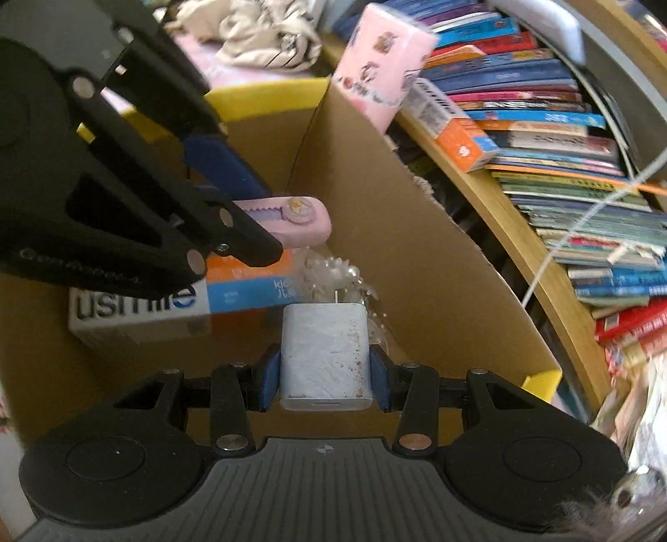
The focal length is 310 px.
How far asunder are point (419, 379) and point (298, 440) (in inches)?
1.86

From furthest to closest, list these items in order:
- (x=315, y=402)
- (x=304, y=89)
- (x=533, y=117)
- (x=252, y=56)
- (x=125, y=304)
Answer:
(x=252, y=56), (x=533, y=117), (x=304, y=89), (x=125, y=304), (x=315, y=402)

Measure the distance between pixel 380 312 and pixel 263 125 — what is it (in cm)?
16.0

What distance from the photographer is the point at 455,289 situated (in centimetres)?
17.2

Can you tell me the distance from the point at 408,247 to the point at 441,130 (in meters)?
0.23

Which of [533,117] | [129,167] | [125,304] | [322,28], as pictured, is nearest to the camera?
[129,167]

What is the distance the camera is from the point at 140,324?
0.15 m

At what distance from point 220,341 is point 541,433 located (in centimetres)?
19.0

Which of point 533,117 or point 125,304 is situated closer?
point 125,304

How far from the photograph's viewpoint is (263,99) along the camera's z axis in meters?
0.17

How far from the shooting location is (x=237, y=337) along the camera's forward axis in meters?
0.20

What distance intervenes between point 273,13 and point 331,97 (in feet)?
1.05

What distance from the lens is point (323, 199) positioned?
0.24m

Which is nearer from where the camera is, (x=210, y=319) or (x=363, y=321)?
(x=363, y=321)

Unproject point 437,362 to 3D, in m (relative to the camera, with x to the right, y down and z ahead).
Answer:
(0.082, 0.061, 0.207)

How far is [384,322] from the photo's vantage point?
23.4cm

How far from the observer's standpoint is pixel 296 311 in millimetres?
147

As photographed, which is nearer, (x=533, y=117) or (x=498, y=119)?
(x=533, y=117)

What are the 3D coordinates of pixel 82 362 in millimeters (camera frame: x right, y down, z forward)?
(-140, 49, 137)

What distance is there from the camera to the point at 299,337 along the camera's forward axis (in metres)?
0.14

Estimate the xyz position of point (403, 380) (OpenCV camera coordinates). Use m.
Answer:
(0.027, 0.034, 0.098)

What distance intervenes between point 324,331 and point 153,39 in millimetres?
147

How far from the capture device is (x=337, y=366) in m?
0.13
